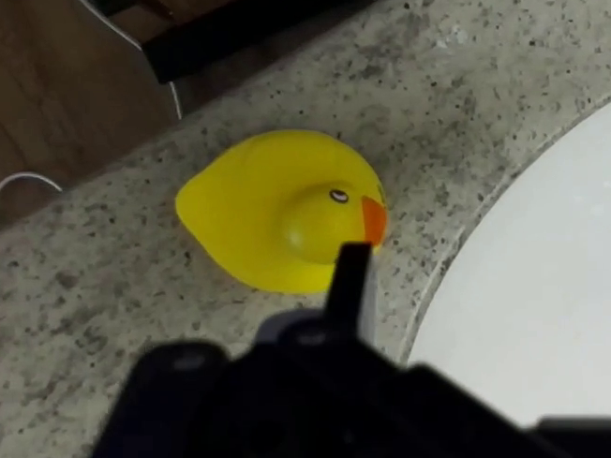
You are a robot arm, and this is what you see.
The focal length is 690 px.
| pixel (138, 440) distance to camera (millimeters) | 97 |
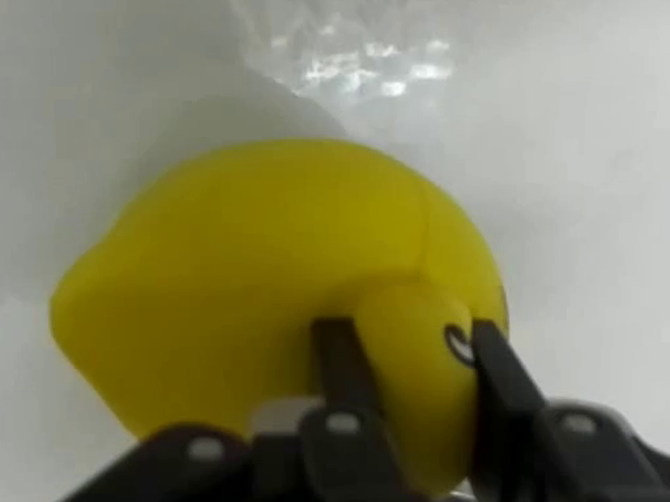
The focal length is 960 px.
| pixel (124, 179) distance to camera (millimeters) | 230 |
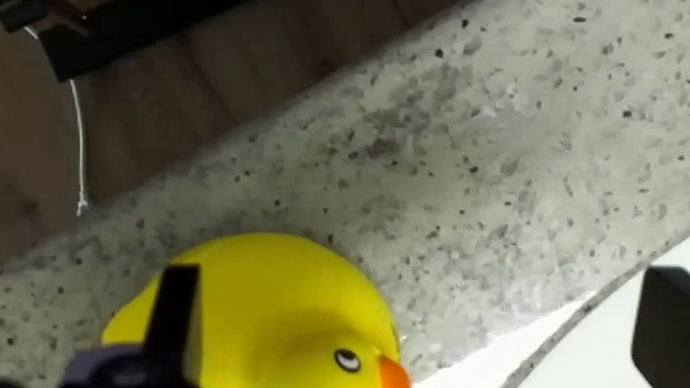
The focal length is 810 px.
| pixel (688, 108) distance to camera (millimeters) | 274 |
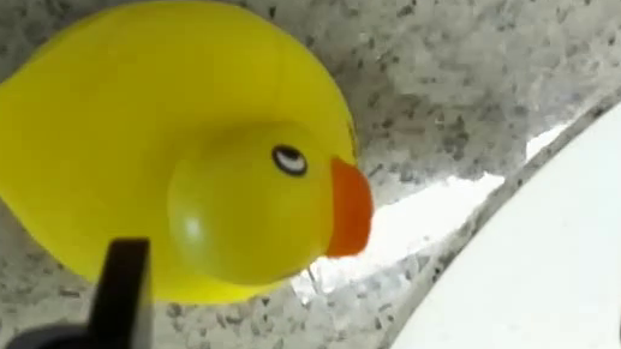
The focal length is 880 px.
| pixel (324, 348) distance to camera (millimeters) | 243 |
